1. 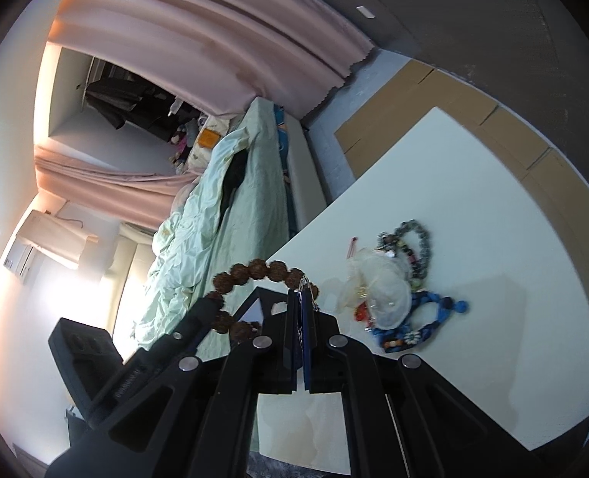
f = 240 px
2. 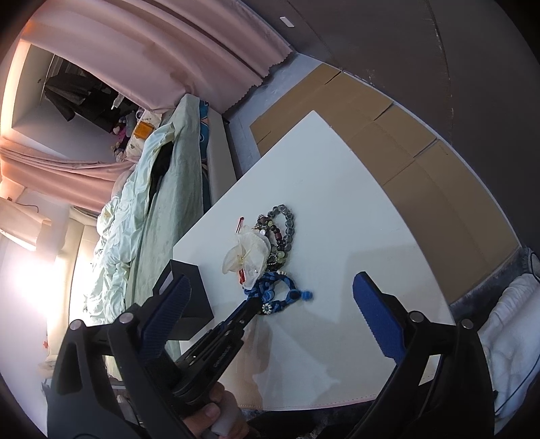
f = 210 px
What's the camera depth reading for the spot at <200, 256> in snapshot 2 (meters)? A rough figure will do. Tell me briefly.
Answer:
Estimated at 0.39 meters.
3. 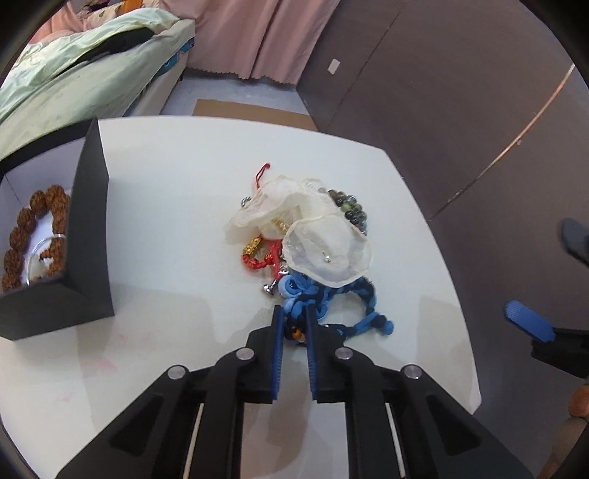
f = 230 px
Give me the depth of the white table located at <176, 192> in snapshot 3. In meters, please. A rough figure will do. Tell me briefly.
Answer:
Roughly 0.15 meters.
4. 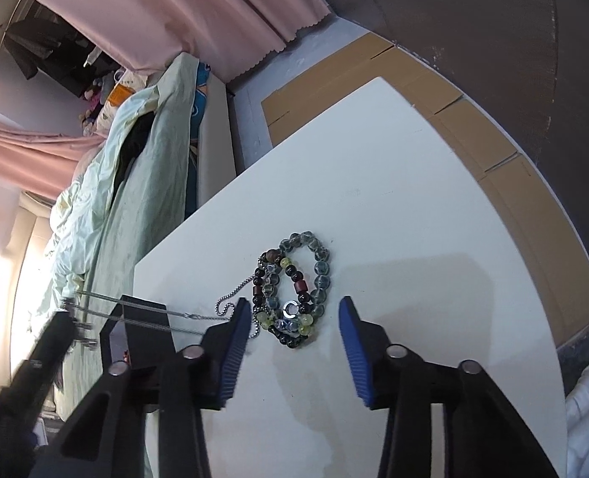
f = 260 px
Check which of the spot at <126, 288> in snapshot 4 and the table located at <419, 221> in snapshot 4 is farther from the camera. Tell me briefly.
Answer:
The spot at <126, 288> in snapshot 4 sits farther back.
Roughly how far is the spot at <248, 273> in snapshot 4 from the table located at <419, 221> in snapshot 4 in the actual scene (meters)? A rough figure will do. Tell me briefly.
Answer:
Looks like 0.15 meters.
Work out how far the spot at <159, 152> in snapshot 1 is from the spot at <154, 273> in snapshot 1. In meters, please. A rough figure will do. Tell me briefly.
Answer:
Roughly 1.52 meters.
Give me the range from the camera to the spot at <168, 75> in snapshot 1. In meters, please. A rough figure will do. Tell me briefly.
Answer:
Approximately 1.08 meters.
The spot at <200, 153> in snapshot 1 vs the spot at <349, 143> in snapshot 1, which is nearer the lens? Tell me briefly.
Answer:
The spot at <349, 143> in snapshot 1, I think.
